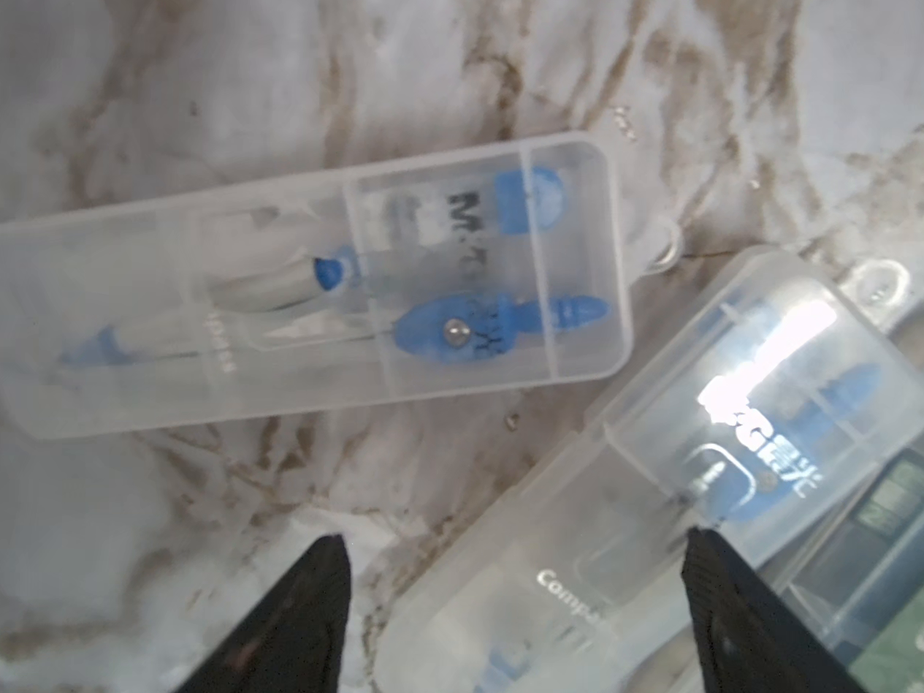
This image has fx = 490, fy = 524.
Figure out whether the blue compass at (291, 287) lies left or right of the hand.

My answer: left.

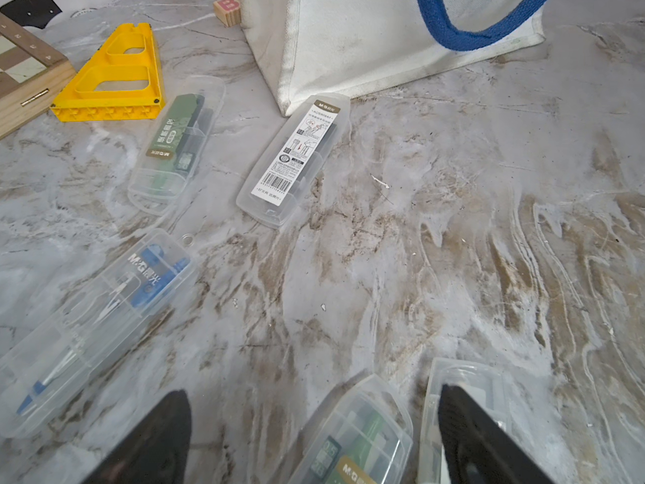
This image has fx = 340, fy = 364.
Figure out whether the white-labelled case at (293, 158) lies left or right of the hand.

My answer: left.

